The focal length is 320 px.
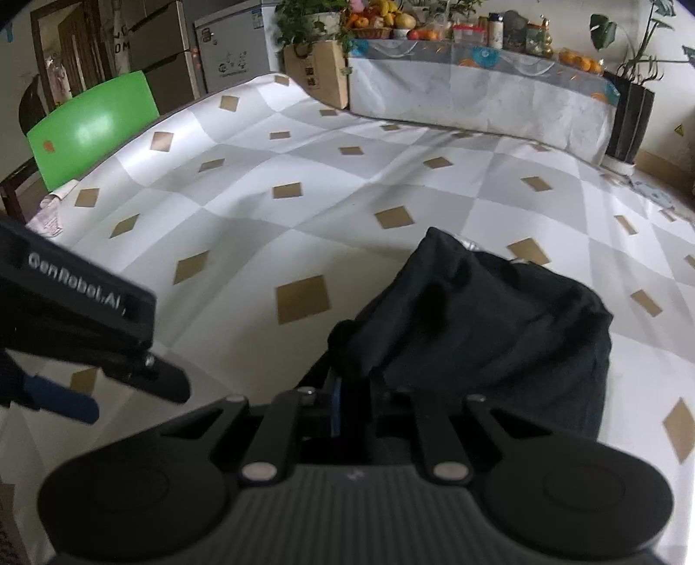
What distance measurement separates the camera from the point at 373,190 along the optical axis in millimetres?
455

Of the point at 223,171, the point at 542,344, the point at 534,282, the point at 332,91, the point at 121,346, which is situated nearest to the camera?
the point at 121,346

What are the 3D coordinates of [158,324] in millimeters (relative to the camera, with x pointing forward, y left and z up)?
(275, 192, -23)

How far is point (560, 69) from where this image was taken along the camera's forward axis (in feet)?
2.824

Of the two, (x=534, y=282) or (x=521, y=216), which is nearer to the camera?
(x=534, y=282)

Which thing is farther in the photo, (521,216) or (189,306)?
(521,216)

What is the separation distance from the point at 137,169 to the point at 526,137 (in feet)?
4.688

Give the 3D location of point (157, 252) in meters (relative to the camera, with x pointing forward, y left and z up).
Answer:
(0.352, 0.250, 0.061)

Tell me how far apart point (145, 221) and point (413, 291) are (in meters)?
0.398

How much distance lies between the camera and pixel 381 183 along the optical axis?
47.1 cm

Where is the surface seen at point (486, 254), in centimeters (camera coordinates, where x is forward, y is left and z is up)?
(25.5, -11.0, 3.8)

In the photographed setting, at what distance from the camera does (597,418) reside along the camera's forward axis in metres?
0.140

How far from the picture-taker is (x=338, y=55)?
1.161 meters

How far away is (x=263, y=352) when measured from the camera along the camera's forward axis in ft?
0.750

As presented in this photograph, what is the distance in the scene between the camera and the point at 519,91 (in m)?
1.024

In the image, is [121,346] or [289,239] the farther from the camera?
[289,239]

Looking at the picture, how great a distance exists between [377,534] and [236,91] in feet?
2.713

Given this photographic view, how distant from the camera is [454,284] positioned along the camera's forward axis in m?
0.210

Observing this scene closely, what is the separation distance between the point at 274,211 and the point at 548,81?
130.7 centimetres

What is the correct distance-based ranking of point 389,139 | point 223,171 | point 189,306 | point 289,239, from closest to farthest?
point 189,306 → point 289,239 → point 223,171 → point 389,139

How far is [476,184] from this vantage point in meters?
0.437

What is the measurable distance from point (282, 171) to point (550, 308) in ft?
1.434

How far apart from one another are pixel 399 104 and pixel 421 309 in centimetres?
144.0
